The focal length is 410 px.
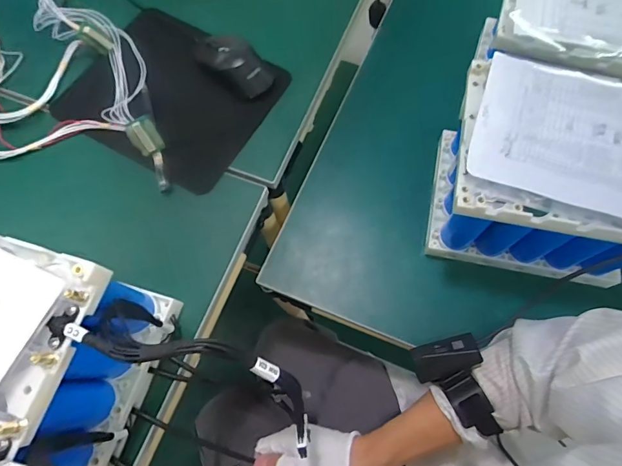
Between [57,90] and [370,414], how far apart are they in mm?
595

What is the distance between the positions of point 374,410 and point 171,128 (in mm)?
466

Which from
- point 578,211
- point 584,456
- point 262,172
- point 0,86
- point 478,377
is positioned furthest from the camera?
point 0,86

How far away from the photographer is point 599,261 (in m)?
0.438

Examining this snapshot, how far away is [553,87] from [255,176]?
0.337 meters

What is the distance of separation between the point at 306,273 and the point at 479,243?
22.5 centimetres

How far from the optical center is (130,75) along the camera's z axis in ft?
1.803

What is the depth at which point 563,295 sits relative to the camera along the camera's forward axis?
0.489 metres

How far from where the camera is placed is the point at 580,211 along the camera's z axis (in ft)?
1.185

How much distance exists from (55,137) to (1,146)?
0.183 feet

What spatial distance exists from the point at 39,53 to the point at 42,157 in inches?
5.98

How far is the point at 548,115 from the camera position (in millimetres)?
395

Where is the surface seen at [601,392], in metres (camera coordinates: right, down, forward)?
(0.221, 0.121, 0.294)

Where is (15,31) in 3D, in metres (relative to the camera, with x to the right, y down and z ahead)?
(-0.385, -0.265, 0.575)

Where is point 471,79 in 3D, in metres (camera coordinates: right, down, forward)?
(0.174, -0.166, 0.429)

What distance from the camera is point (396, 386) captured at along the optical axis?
599 millimetres

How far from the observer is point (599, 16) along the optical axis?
0.428m

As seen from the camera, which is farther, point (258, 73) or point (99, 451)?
point (258, 73)

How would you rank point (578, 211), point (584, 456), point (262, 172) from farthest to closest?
point (262, 172) > point (578, 211) > point (584, 456)

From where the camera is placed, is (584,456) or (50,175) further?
(50,175)

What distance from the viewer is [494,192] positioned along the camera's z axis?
1.249 ft

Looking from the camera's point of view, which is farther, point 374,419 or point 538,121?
point 374,419

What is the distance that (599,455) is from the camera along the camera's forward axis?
0.881 feet
